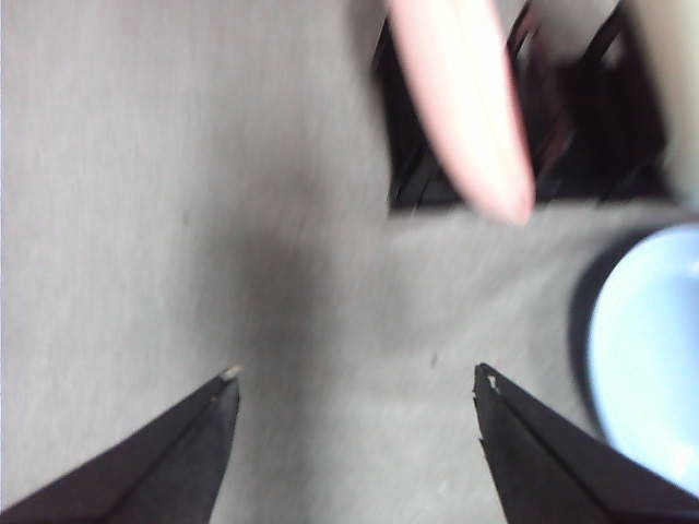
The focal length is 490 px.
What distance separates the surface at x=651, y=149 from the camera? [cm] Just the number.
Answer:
32.4
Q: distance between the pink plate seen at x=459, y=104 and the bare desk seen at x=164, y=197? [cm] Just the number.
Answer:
19.9
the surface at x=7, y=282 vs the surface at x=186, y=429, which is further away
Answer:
surface at x=7, y=282
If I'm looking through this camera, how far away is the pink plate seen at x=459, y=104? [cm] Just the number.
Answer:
22.1
